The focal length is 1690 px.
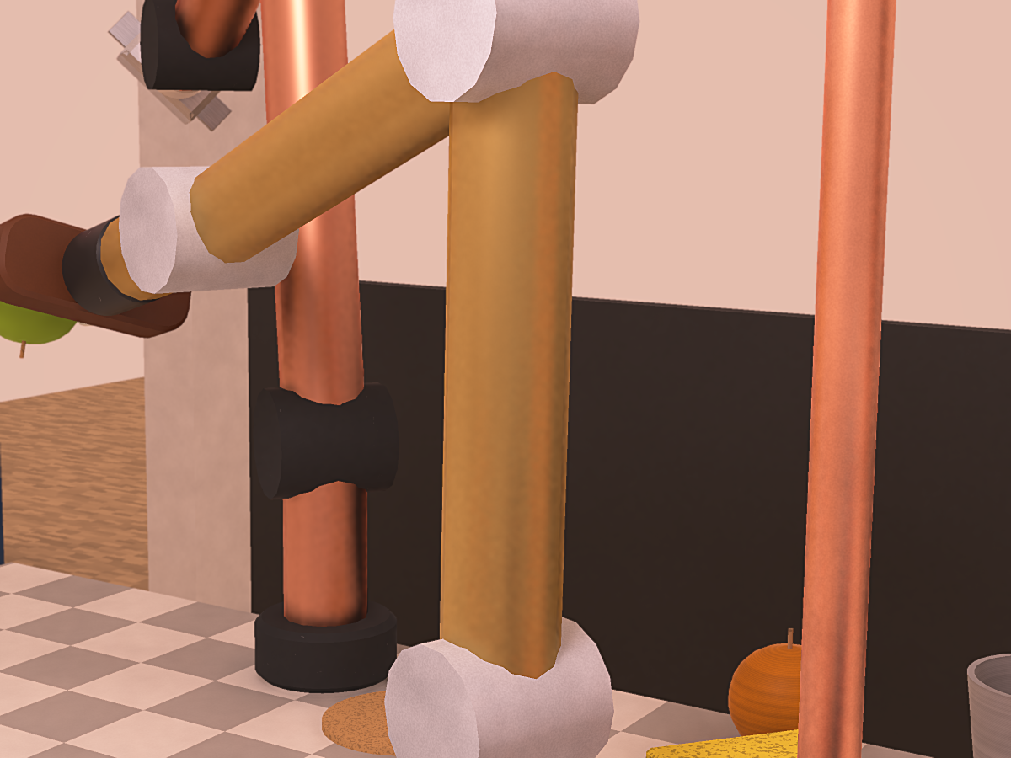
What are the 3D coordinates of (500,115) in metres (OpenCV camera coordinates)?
(-0.002, -0.095, 0.610)

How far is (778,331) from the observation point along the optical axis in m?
1.185

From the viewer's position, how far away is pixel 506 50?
0.590m

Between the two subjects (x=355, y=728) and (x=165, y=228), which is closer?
(x=165, y=228)

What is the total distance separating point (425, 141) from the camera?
0.678 m

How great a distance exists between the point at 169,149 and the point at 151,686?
246.0cm

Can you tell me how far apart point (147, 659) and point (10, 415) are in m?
5.089

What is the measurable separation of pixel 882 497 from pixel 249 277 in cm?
51.7

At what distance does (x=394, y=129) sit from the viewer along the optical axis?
2.203ft

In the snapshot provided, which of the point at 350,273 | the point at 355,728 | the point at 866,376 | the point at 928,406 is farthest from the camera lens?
the point at 928,406

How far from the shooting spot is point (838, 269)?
22.89 inches

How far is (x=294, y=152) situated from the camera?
28.47 inches

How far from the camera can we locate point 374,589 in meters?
1.405

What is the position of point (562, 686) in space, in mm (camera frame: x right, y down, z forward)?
(22, 119, 654)

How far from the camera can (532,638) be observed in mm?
646

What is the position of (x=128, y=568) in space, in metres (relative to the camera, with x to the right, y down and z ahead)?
(-0.878, 0.440, 3.935)

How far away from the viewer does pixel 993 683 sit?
0.755 m

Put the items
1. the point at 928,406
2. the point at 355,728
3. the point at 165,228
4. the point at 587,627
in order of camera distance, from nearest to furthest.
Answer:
the point at 165,228
the point at 355,728
the point at 928,406
the point at 587,627

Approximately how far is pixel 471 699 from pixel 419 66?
235mm

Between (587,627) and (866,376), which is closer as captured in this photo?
(866,376)

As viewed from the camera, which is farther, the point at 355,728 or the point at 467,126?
the point at 355,728

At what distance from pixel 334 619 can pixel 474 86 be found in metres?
0.448

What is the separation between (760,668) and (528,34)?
1.289ft
